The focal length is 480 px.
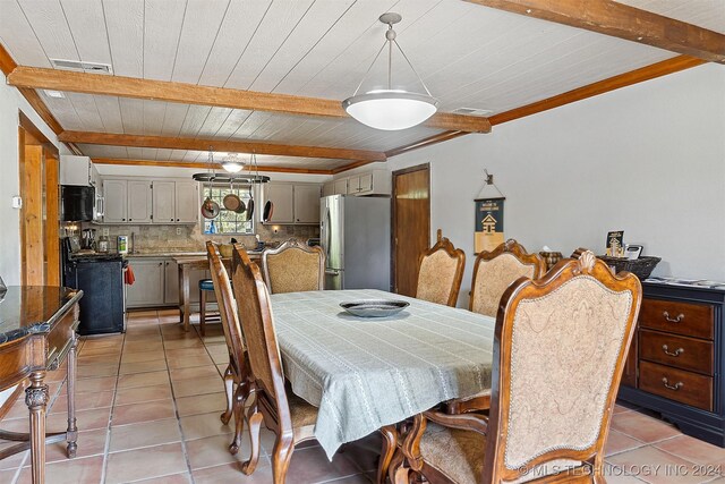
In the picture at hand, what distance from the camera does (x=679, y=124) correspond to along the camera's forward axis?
3096mm

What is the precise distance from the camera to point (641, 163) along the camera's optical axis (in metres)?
3.33

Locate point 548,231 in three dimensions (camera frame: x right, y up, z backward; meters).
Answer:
(1.58, 0.09, -4.07)

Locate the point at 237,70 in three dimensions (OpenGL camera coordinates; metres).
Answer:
(-0.86, 1.17, -3.28)

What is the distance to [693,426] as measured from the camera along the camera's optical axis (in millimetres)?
2682

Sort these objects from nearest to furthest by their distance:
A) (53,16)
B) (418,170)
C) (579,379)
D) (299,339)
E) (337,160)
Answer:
(579,379), (299,339), (53,16), (418,170), (337,160)

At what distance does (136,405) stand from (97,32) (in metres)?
2.26

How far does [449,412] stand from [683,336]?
1.82 meters

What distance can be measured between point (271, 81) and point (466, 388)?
2.72 meters

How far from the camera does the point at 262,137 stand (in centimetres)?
566

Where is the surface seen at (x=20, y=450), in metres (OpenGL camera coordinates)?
(-1.55, -0.95, -2.18)

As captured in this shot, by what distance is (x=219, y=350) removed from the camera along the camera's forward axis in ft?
15.0

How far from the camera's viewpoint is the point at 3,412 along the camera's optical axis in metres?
2.78

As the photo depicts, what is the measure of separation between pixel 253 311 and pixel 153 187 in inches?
253

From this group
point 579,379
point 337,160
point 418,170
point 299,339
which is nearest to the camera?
point 579,379

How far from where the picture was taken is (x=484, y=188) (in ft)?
15.9

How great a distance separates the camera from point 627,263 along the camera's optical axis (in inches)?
118

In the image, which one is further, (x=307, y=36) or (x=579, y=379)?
(x=307, y=36)

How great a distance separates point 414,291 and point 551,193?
2.63m

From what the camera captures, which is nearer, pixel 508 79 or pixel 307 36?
pixel 307 36

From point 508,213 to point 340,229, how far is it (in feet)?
8.77

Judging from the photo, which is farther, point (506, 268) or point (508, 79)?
point (508, 79)

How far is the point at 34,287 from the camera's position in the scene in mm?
2568
